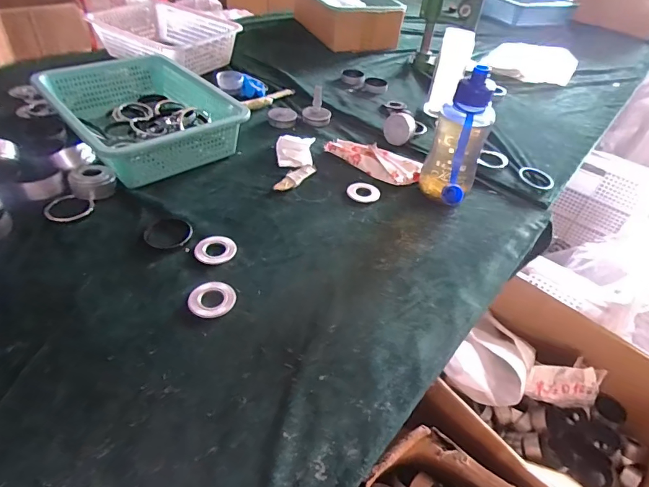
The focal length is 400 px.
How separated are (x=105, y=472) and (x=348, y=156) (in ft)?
2.080

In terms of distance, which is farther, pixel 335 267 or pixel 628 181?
pixel 628 181

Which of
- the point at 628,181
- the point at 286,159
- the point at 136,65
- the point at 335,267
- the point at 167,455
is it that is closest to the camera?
the point at 167,455

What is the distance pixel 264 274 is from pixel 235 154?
330 millimetres

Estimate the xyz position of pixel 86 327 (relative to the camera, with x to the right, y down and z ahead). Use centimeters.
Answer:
(-28.1, 9.9, 47.7)

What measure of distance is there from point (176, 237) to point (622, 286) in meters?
1.013

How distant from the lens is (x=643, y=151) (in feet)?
5.963

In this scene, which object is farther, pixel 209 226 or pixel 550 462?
pixel 550 462

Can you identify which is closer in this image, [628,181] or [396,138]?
[396,138]

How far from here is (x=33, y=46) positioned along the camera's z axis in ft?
5.702

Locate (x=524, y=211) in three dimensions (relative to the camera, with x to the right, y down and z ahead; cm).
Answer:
(36.4, -5.9, 73.5)

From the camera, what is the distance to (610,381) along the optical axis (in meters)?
0.937

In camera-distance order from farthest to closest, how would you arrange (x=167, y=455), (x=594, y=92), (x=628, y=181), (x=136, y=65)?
(x=628, y=181) → (x=594, y=92) → (x=136, y=65) → (x=167, y=455)

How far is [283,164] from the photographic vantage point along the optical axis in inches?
30.94

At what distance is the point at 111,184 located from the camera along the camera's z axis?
2.228 ft

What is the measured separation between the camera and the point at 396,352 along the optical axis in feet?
1.617

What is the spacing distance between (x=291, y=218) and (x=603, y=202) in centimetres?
135.0

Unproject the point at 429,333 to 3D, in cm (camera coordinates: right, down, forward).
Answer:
(13.5, 11.5, 51.6)

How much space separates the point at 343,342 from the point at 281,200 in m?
0.302

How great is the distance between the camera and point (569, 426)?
0.950 meters

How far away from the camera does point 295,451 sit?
15.62 inches

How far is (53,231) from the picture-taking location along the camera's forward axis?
599mm

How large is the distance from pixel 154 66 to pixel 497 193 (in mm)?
795
